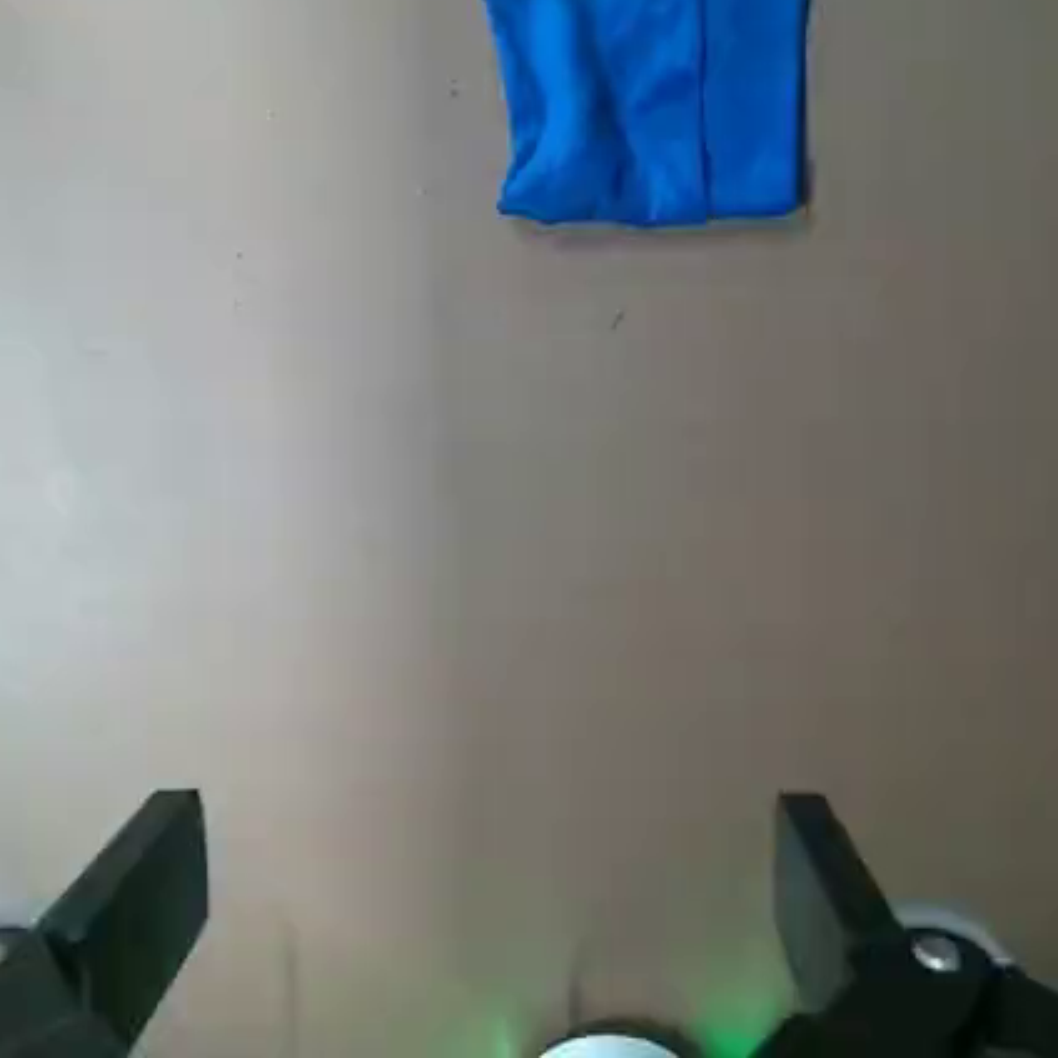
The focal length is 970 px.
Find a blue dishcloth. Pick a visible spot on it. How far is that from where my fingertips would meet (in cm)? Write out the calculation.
Where the fingertips would meet: pixel (496, 801), depth ≈ 15.6 cm
Blue dishcloth: pixel (652, 83), depth ≈ 53.2 cm
Forward = object depth - fingertip depth = 53.2 - 15.6 = 37.6 cm
Right of the fingertips ≈ 6.5 cm
Down from the fingertips ≈ -26.4 cm
Straight-line distance = sqrt(forward^2 + right^2 + down^2) = sqrt(37.6^2 + 6.5^2 + (-26.4)^2) = 46.4 cm
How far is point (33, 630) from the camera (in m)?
0.63
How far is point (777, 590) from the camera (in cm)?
61.0
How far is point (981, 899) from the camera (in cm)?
66.0
